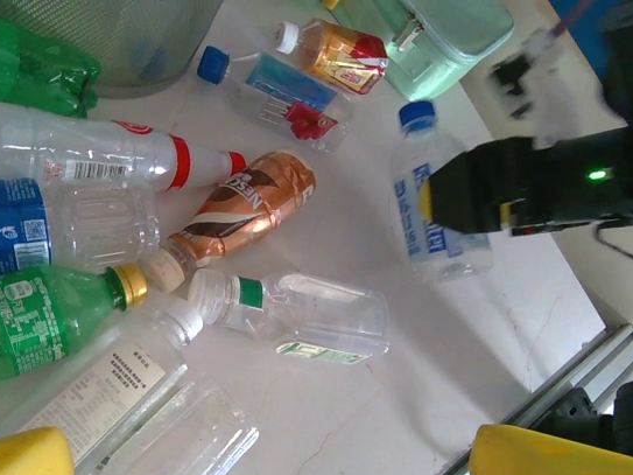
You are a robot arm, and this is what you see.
Q: Which is farther from the gripper's fingertips, the green bottle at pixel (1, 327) or the blue cap at pixel (213, 63)?
(1) the blue cap
(2) the green bottle
A: 1
Q: Relative to the photo, should the blue cap at pixel (213, 63) be pushed down or up so it arrives at the green label at pixel (33, 323)?
(1) up
(2) down
A: 2
Q: In terms of the image's left and right, which way does the green label at pixel (33, 323) go to reach the blue cap at pixel (213, 63)?
(1) right
(2) left
A: 1
Q: With the blue cap at pixel (213, 63) as reference, pick right or left: where is the white label at pixel (92, 405) in the image?
(1) right
(2) left
A: 2
